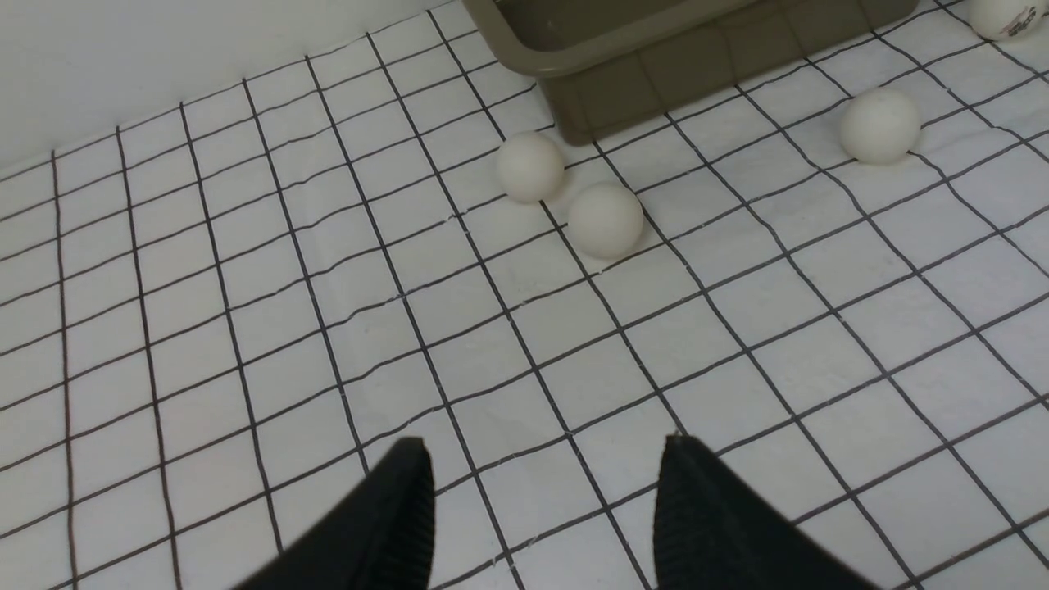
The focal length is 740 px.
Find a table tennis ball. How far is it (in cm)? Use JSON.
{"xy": [529, 161], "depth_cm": 41.7}
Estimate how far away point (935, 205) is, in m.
0.393
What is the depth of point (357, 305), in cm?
41.5
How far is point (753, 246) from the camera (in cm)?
39.6
